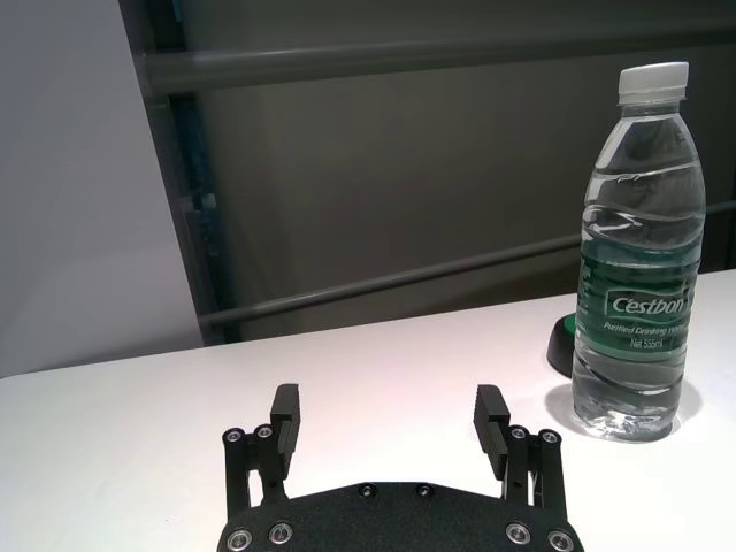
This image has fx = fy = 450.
Let me know the length of the bottle. (Unit: cm) Tell me briefly.
Physically, the bottle is about 22.9 cm in length.
